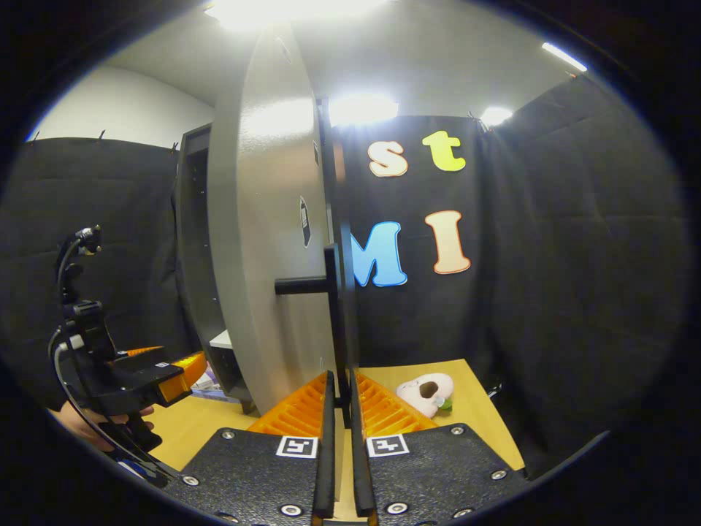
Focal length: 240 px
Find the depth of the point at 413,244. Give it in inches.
34.8 inches
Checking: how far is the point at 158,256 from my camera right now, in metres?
0.831 metres
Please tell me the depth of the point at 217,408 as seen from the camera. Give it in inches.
18.5 inches
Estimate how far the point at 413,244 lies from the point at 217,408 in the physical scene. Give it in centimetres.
93.7 centimetres
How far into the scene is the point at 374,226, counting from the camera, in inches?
36.3 inches
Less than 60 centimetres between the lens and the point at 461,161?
No
